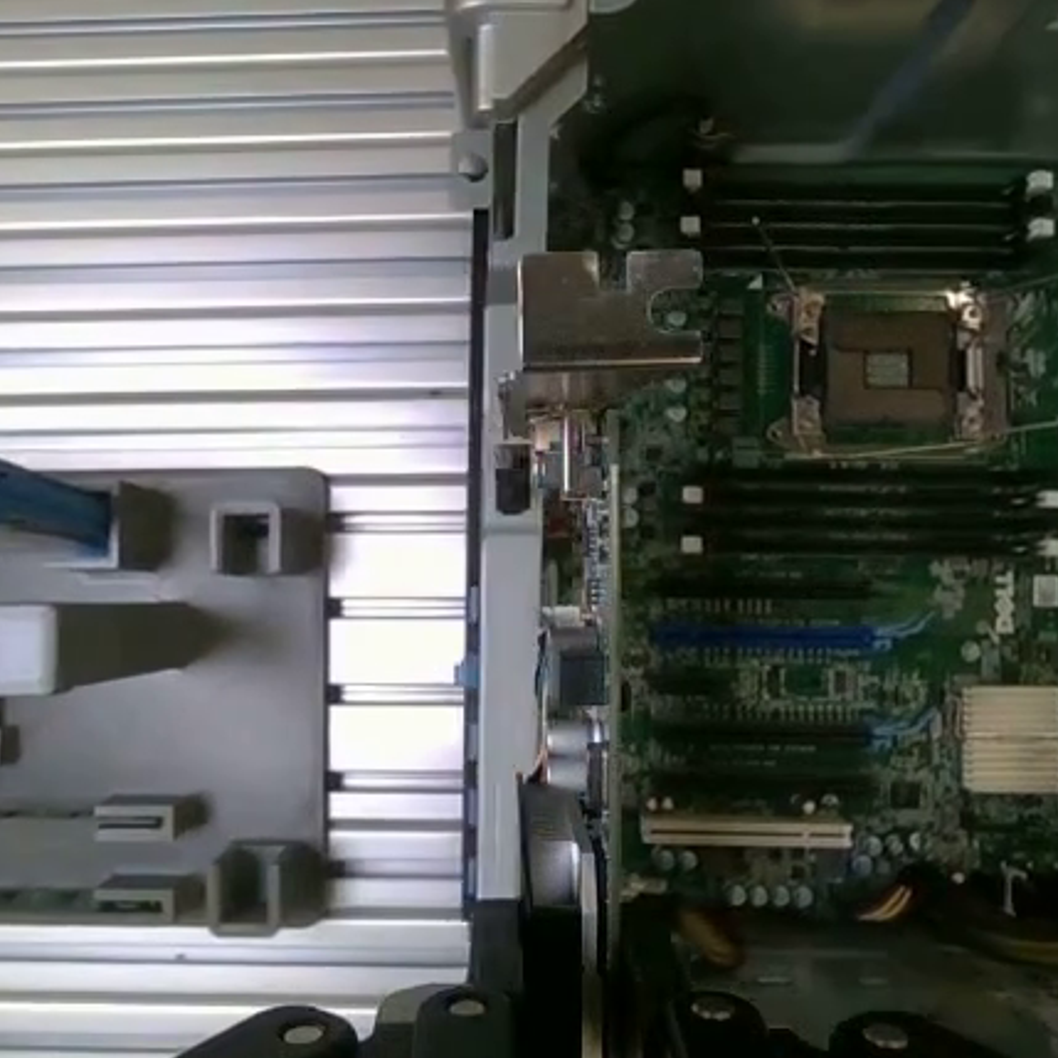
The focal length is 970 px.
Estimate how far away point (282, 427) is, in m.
0.444
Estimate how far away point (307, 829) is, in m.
0.429
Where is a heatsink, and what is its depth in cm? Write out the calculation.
Position in the image: (1017, 733)
Edge pixels: (1016, 686), (1016, 795)
Size in the image = 795 − 686 = 109 px
True size ≈ 4.5 cm
Depth = focal length × true size / size in the image = 970 × 4.5 / 109 = 40.0 cm
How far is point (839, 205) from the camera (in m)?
0.419
